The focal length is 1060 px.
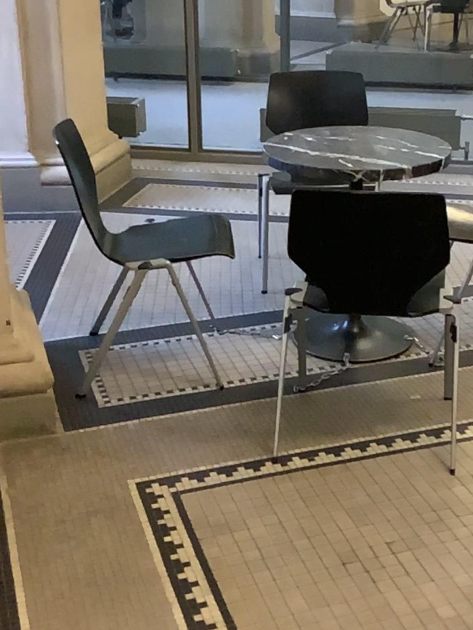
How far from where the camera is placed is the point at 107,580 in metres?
2.56

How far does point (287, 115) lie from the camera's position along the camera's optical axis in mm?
4272

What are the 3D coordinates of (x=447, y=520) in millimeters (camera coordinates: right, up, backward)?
(541, -527, -2737)

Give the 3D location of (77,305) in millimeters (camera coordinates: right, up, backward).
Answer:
(-617, 39, -4209)

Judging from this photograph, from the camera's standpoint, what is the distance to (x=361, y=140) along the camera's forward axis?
3.62 meters

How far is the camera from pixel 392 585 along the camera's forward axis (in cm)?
250

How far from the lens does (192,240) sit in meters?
3.90

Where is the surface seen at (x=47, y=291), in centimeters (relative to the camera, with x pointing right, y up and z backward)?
(-76, 10, -436)

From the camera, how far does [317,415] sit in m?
3.27

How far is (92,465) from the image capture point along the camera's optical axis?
303cm

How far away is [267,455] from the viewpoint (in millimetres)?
3052

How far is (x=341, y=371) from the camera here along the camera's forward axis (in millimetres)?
3426
